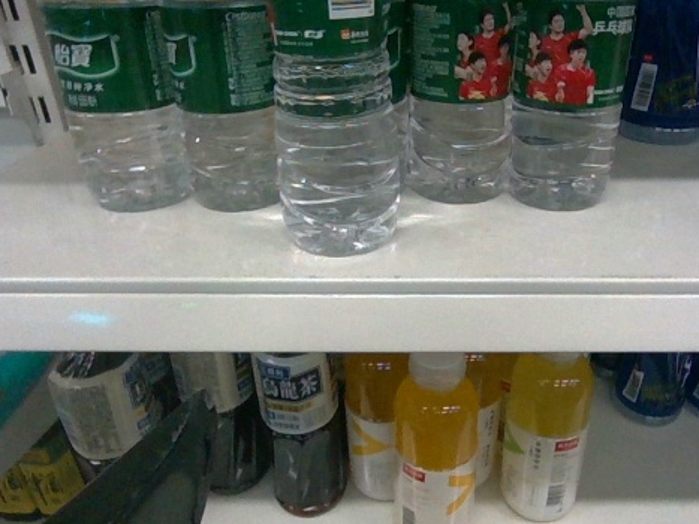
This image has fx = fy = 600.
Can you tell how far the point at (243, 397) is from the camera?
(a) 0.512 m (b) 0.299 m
a
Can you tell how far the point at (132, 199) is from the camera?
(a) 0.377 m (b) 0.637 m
a
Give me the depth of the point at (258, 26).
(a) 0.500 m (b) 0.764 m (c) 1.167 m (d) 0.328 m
d
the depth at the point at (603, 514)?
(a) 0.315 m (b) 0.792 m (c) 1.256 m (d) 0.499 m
d
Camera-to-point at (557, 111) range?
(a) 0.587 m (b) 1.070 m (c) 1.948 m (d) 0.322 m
d
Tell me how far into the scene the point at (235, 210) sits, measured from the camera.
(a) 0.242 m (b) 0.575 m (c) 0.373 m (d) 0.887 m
c
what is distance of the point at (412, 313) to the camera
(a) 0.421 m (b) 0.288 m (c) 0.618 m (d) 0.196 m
b
